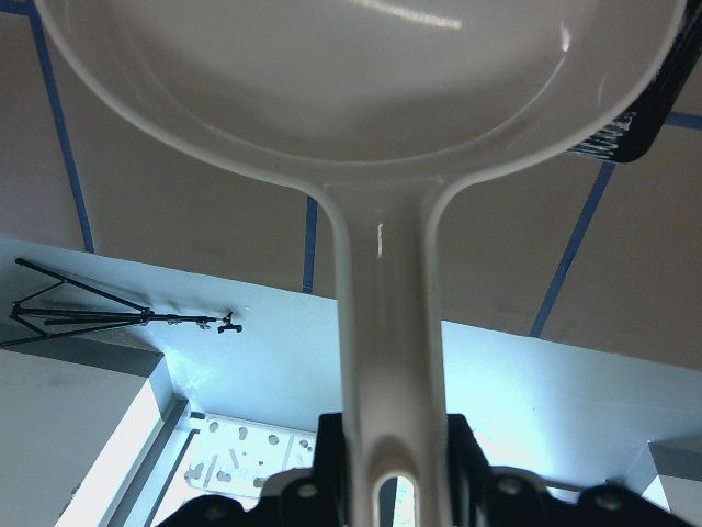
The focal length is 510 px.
Prompt: Estimate depth: the spot at x=177, y=391. Round it.
Response: 1.9 m

Prompt: Roughly how far is the spot at x=49, y=471 from the spot at x=389, y=87 in the actual scene? Round it.
Response: 1.7 m

Prompt: Who is nearer to the camera, the spot at x=389, y=87 or the spot at x=235, y=305?
Response: the spot at x=389, y=87

Prompt: Checking: how far is the spot at x=48, y=425 from my camera right now? Round it.
Response: 1.6 m

Prompt: Determine whether the spot at x=440, y=477 is positioned farther from the camera than the spot at x=49, y=471.
Response: no

